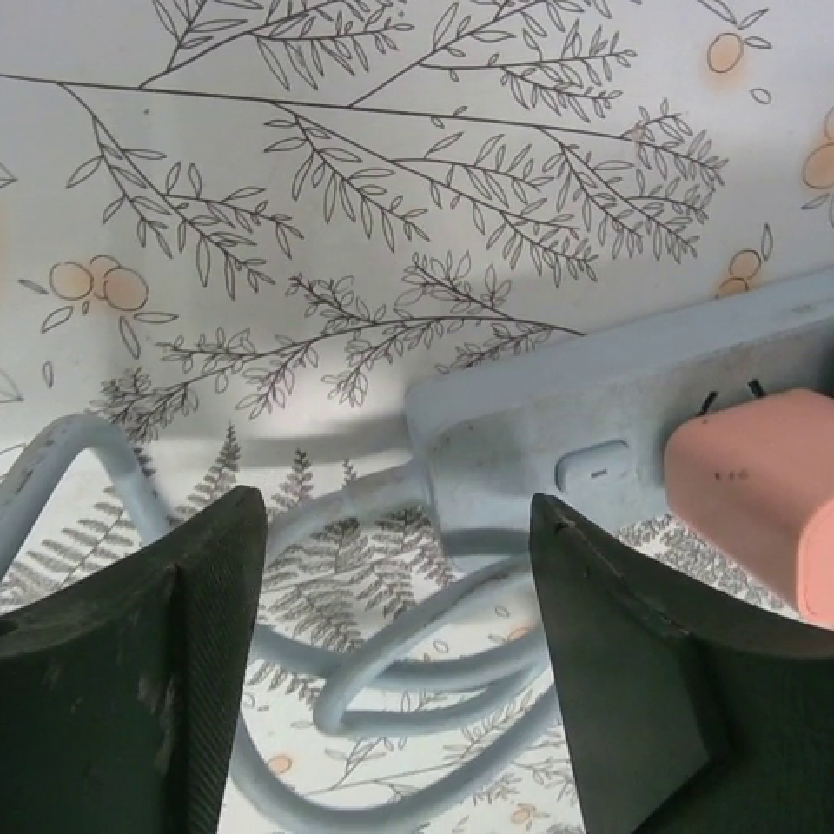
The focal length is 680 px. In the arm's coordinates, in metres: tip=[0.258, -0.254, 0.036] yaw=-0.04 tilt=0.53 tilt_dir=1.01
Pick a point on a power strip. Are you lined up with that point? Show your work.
Power strip: at (572, 421)
Going straight down, the gripper lands at: (382, 479)
Offset right in the picture ≈ 0.040 m
Offset up in the picture ≈ 0.016 m
Picture right, in the arm's axes = (cos(yaw), sin(yaw)) = (cos(-0.04), sin(-0.04)) = (0.999, -0.040)
Picture up, in the arm's axes = (-sin(yaw), cos(yaw)) = (0.040, 0.999)
Move = offset right × picture right + offset up × picture up = 0.040 × (0.999, -0.040) + 0.016 × (0.040, 0.999) = (0.041, 0.014) m
Goal = tip + move = (0.258, -0.254) + (0.041, 0.014) = (0.299, -0.240) m
Length of the move = √(0.041² + 0.014²) = 0.043 m
Lined up (within 0.02 m)? 0.043 ≥ 0.02, so no
